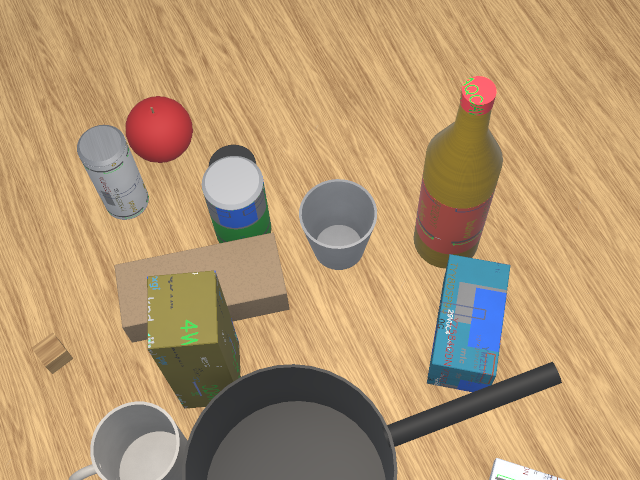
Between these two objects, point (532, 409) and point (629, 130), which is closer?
point (532, 409)

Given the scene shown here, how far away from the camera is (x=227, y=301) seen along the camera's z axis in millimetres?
983

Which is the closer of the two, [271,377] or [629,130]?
[271,377]

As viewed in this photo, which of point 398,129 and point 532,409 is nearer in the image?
point 532,409

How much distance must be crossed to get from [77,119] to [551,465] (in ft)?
2.31

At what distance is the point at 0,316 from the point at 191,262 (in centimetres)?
23.4

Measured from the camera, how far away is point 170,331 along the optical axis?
2.656 ft

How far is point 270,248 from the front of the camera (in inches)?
39.74

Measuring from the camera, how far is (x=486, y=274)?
96.6 cm

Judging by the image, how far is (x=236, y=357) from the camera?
967mm

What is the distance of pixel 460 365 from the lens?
0.92 meters

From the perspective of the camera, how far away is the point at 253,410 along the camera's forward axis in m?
0.97

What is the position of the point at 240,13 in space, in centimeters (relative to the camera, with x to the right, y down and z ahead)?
(-10.7, -30.4, 121.7)

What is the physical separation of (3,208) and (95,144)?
19.8 cm

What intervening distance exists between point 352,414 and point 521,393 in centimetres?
19.1

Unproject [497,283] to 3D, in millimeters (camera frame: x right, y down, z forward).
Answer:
(188, 46, 961)

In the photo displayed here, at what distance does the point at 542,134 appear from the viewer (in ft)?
3.68
